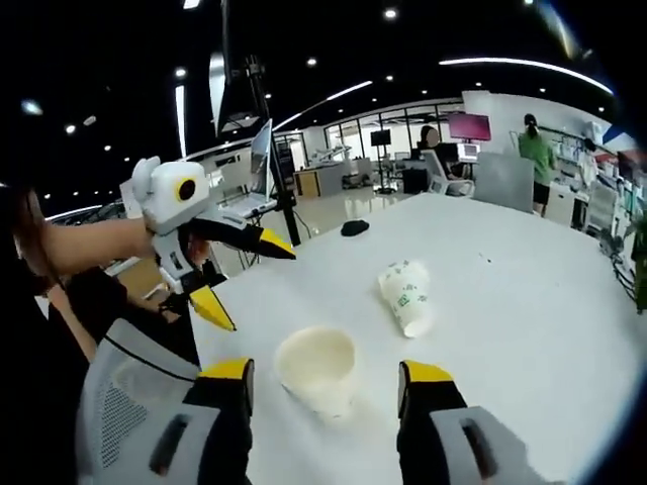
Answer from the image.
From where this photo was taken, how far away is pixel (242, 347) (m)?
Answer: 0.327 m
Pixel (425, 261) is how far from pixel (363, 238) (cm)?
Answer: 21.9 cm
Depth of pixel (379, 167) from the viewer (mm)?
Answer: 4562 mm
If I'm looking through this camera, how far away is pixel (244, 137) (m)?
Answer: 5.061 m
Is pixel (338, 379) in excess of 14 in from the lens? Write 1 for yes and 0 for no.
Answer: 0
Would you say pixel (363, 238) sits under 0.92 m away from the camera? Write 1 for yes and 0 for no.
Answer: 1
